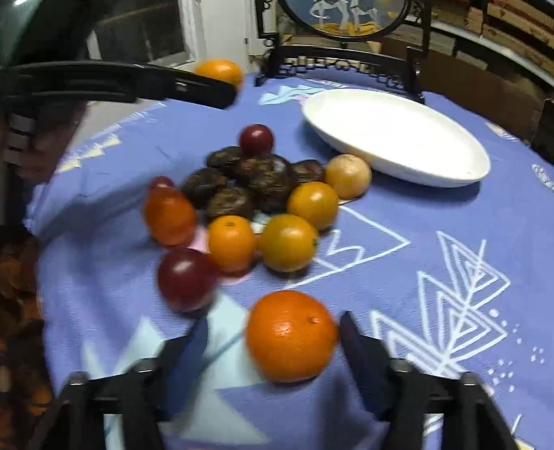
the mandarin at [291, 336] or the spot at pixel [226, 84] farther away: The spot at pixel [226, 84].
est. distance the mandarin at [291, 336] to the spot at pixel [330, 71]: 24.3 inches.
camera range to the spot at pixel [458, 332]: 4.8 inches.
